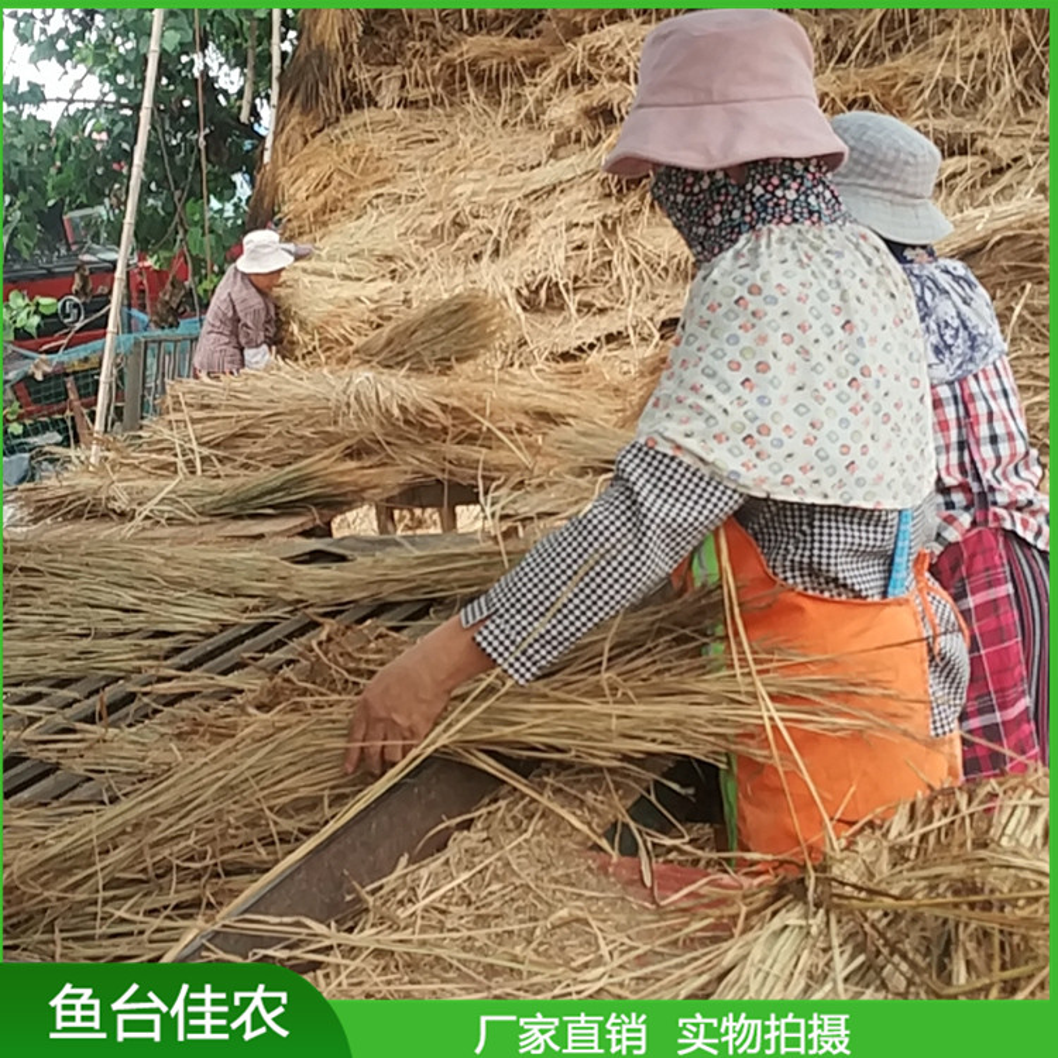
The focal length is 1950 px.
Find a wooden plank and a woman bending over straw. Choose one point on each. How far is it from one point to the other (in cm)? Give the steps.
Wooden plank: pixel (363, 851), depth ≈ 237.6 cm
Woman bending over straw: pixel (748, 454), depth ≈ 223.2 cm
Difference in the image plane ≈ 65.9 cm
Depth difference = 237.6 − 223.2 = 14.4 cm
Straight-line distance = √(difference in the image plane² + depth difference²) = √(65.9² + 14.4²) = 67.5 cm
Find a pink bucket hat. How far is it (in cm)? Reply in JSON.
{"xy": [724, 95], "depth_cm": 231.0}
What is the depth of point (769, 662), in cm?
242.1
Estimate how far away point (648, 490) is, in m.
2.237
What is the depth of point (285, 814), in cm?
245.2
